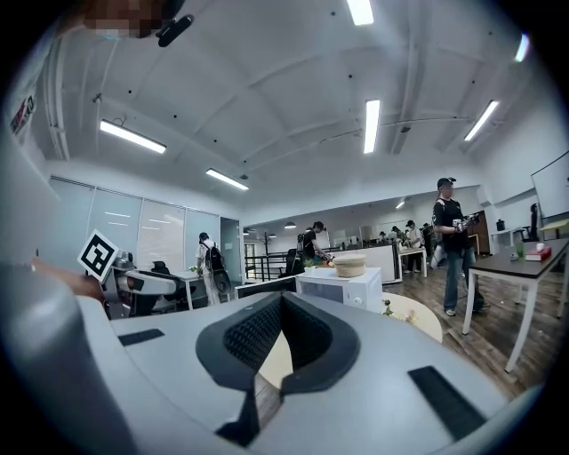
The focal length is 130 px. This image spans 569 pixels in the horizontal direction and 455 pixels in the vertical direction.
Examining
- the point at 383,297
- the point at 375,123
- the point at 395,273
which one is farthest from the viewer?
the point at 395,273

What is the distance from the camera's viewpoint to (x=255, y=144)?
10.198ft

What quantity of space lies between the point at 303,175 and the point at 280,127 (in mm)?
1683

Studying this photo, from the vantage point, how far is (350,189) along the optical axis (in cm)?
335.9

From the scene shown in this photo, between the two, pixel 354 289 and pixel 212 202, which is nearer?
pixel 354 289

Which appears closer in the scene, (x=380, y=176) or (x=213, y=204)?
(x=380, y=176)

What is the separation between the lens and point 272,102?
2.06 meters

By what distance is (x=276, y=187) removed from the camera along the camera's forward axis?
4462 mm

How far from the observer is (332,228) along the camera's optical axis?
5.30 m

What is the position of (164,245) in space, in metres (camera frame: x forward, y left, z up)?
(2.551, 2.784, -0.480)

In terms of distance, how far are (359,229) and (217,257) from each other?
4878 millimetres

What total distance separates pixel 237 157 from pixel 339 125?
2.78m

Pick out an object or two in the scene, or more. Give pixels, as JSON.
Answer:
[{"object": "microwave", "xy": [342, 286]}]

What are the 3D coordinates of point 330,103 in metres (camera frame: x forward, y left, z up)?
(2.039, -0.942, 2.428)

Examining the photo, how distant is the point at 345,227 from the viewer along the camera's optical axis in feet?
16.67

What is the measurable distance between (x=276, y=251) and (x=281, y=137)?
15.019 ft

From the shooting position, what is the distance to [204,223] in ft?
12.02

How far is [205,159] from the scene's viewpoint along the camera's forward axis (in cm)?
318.2
